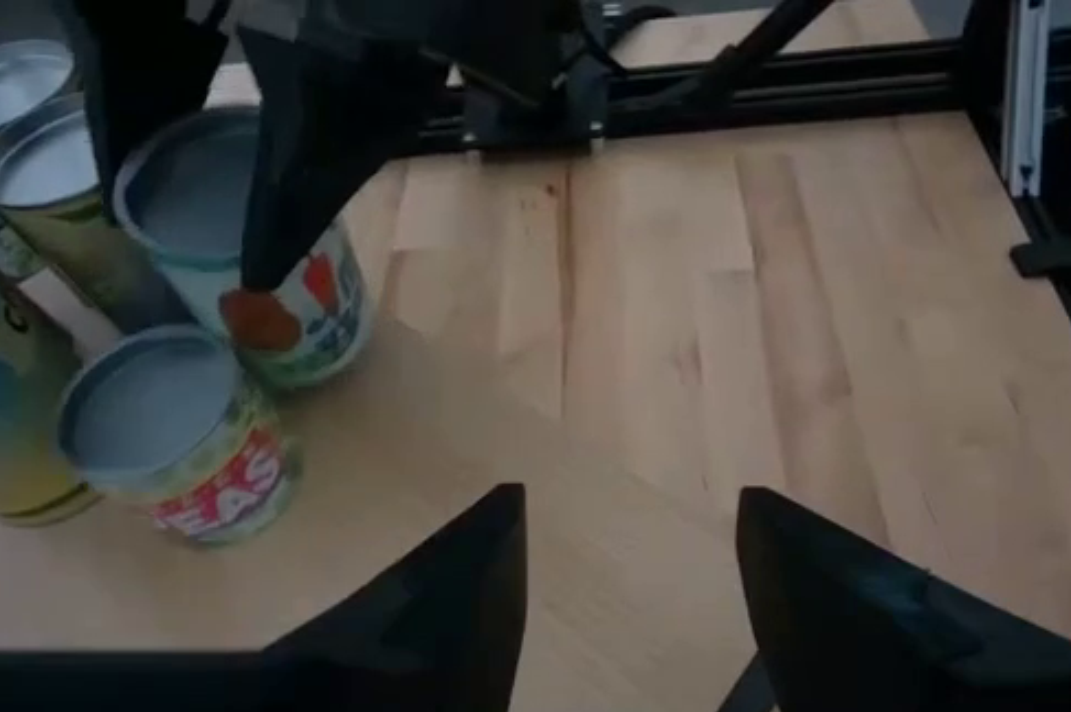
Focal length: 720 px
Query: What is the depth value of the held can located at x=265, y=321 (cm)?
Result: 23.7 centimetres.
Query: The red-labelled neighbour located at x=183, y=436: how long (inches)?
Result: 3.1 inches.
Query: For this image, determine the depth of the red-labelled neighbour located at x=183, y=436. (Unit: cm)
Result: 22.8 centimetres.
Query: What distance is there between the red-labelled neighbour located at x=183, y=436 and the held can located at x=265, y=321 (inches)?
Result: 1.8 inches.
